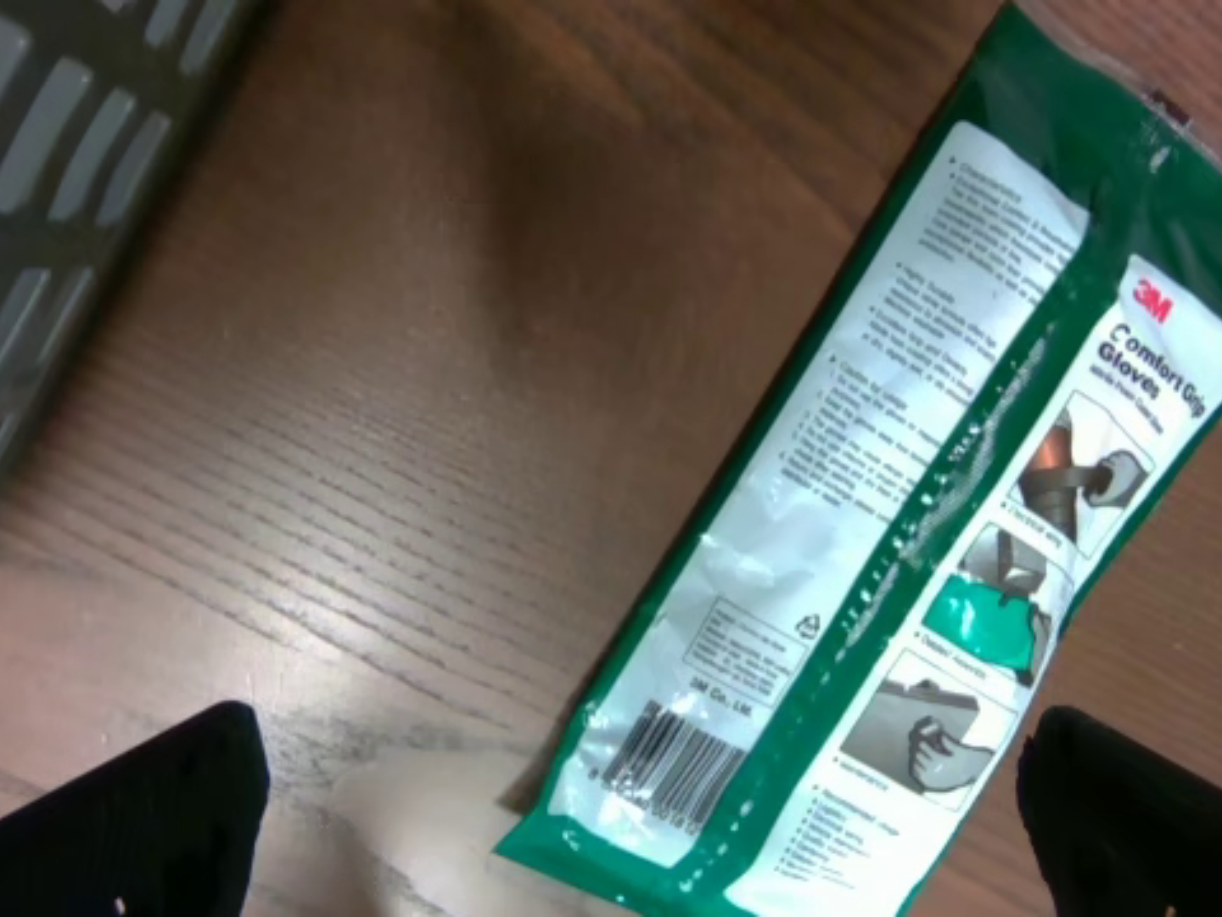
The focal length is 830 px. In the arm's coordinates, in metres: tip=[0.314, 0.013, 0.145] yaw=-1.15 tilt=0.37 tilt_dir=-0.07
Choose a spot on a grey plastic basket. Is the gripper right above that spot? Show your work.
Grey plastic basket: pixel (6, 105)
Going straight down, the gripper lands at: (540, 503)
Offset right in the picture ≈ -0.081 m
Offset up in the picture ≈ 0.079 m
Picture right, in the arm's axes = (cos(yaw), sin(yaw)) = (cos(-1.15), sin(-1.15)) = (0.408, -0.913)
Picture up, in the arm's axes = (-sin(yaw), cos(yaw)) = (0.913, 0.408)
Move = offset right × picture right + offset up × picture up = -0.081 × (0.408, -0.913) + 0.079 × (0.913, 0.408) = (0.039, 0.106) m
Target = tip + move = (0.314, 0.013) + (0.039, 0.106) = (0.353, 0.119) m
Distance to move = √(0.039² + 0.106²) = 0.113 m
Lined up (within 0.02 m)? 0.113 ≥ 0.02, so no
